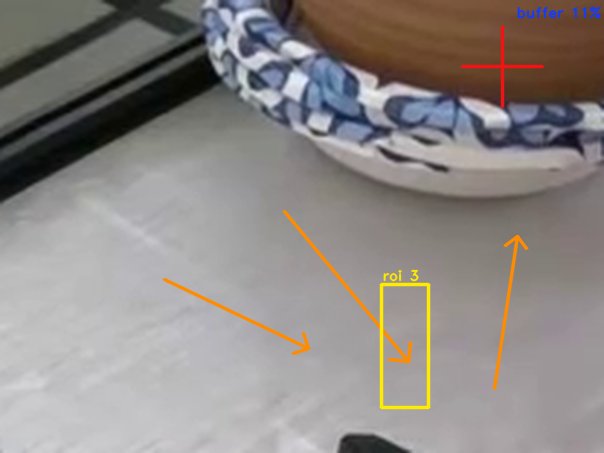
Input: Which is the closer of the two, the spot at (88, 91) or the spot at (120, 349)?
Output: spot at (120, 349)
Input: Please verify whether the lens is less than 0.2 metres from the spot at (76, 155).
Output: nope
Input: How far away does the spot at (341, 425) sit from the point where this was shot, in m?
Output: 0.294
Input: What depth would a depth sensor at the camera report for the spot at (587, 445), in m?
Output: 0.297
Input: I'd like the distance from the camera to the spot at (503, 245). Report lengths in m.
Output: 0.362
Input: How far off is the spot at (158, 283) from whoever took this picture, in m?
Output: 0.334
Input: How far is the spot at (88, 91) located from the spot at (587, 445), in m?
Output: 0.230
